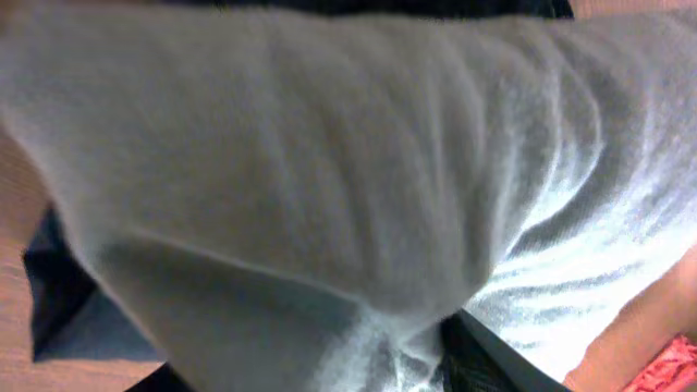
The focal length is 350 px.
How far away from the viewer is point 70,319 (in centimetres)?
14.5

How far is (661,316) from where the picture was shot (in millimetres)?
642

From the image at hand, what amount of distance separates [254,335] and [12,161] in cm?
11.4

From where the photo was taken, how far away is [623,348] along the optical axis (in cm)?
63.2

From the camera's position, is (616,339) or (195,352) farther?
(616,339)

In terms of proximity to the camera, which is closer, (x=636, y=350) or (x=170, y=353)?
(x=170, y=353)

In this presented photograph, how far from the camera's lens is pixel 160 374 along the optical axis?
0.060 metres

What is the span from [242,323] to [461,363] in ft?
0.159

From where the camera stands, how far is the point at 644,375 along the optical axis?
2.733 ft

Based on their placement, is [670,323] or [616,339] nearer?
[616,339]

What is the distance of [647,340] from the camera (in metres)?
0.680

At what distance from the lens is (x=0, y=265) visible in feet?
0.437

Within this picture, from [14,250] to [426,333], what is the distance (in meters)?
0.153

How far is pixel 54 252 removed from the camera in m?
0.138

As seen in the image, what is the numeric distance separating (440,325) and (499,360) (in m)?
0.027

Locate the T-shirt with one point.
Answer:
(326,163)

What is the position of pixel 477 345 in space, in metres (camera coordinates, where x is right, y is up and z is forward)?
(0.025, -0.029, 0.069)

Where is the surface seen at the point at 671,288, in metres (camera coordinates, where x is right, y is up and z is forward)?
(0.529, -0.151, 0.577)
